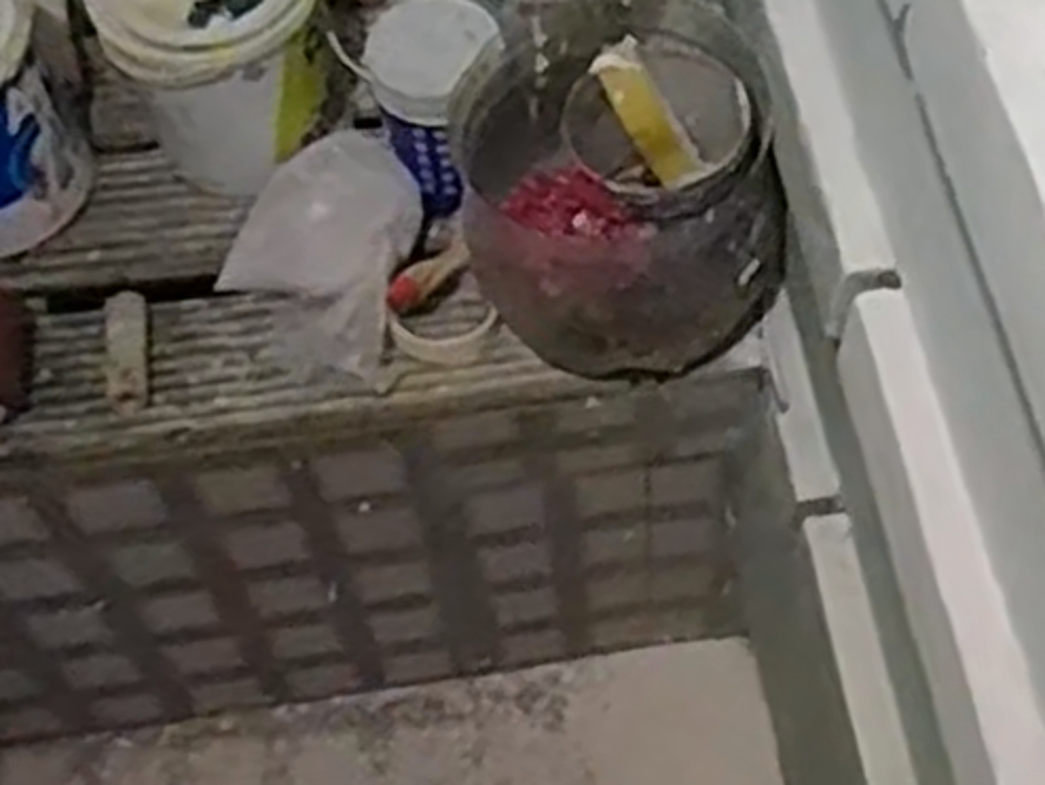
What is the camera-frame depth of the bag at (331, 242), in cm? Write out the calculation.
Edge pixels: (372, 131), (303, 376)
True size across the line of sight ≈ 21.0 cm
Apparent size = sqrt((372 - 303)^2 + (376 - 131)^2) = 255 px
Focal length ≈ 1480 px
Distance = focal length * true size / apparent size = 1480 * 21.0 / 255 = 121.9 cm
